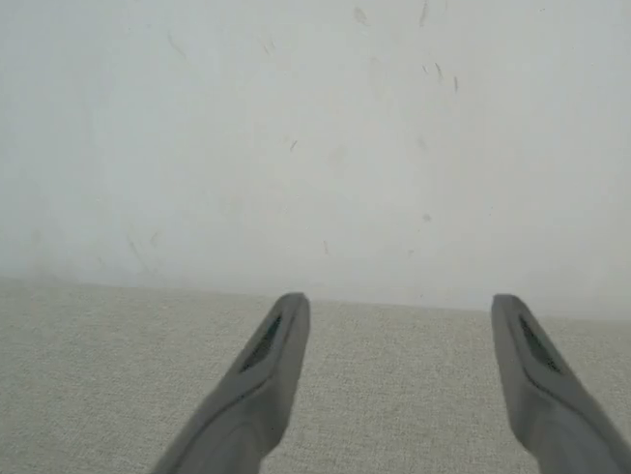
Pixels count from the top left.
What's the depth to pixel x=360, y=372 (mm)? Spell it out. Three hundred sixty-one millimetres
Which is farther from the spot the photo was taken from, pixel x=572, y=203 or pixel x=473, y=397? Pixel x=572, y=203
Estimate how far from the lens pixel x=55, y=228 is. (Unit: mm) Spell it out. Seven hundred three millimetres
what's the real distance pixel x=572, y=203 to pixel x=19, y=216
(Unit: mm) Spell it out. Seven hundred seven millimetres
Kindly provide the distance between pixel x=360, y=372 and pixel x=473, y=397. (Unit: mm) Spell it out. Eighty-six millimetres
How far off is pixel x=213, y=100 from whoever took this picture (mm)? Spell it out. Five hundred fifty-two millimetres
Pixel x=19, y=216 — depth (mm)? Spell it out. Seven hundred eight millimetres
